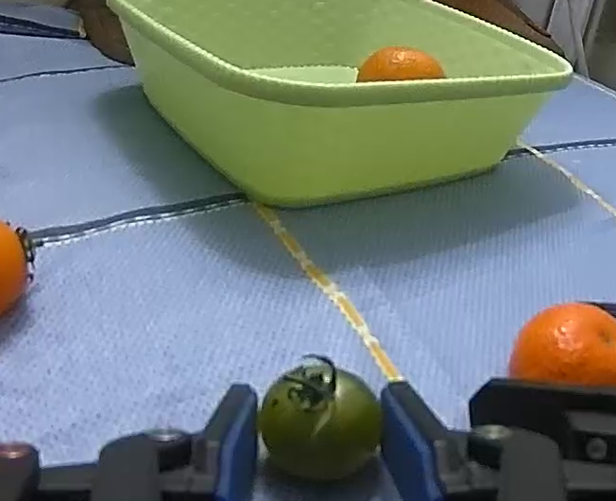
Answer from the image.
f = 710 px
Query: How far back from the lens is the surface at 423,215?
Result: Approximately 27.2 cm.
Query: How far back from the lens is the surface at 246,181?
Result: Approximately 25.9 cm.
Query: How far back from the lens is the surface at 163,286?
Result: Approximately 21.2 cm.
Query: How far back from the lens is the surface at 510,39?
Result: Approximately 32.8 cm.
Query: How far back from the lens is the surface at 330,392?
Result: Approximately 14.7 cm.
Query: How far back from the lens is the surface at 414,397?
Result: Approximately 14.2 cm.
